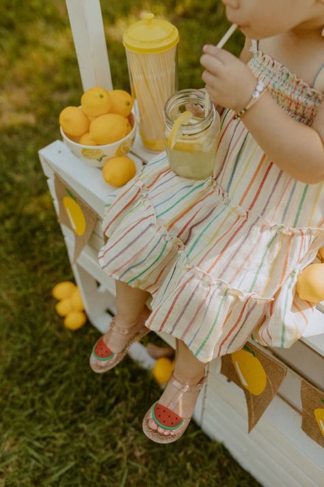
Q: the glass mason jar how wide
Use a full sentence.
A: The glass mason jar has a width of 0.08m.
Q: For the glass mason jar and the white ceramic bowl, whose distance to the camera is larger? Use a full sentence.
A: Given the glass mason jar and the white ceramic bowl, the farther one from the lens is the white ceramic bowl.
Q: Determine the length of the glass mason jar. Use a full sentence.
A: The longest visible dimension of the glass mason jar is 0.13m.
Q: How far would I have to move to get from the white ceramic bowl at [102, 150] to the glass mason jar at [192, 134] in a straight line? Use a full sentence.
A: The glass mason jar at [192, 134] lies at a distance from the white ceramic bowl at [102, 150] of about 0.26m.
